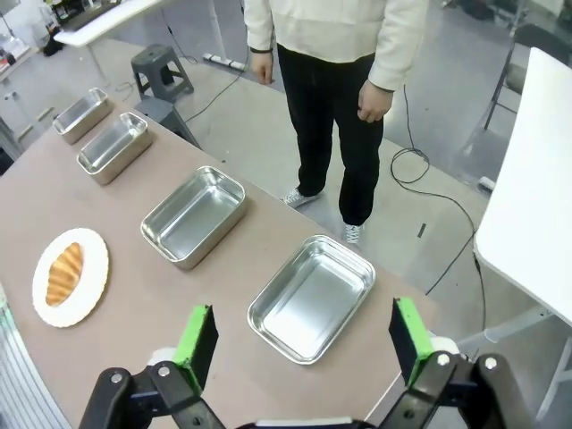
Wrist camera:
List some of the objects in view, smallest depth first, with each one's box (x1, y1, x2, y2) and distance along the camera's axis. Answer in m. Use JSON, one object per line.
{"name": "silver metal tray", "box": [248, 235, 375, 365], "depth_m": 0.505}
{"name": "croissant", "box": [46, 242, 83, 307], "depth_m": 0.531}
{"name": "white table", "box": [459, 48, 572, 419], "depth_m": 0.535}
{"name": "white plate", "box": [32, 229, 109, 328], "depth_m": 0.544}
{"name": "silver metal tray", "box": [140, 166, 246, 269], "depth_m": 0.608}
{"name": "silver metal tray", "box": [77, 113, 152, 185], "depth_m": 0.733}
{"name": "silver metal tray", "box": [53, 88, 113, 144], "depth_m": 0.843}
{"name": "white table", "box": [54, 0, 246, 86], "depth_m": 1.364}
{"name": "gray plastic stool", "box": [135, 97, 201, 149], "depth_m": 1.492}
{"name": "gray plastic stool", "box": [131, 45, 194, 103], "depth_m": 1.859}

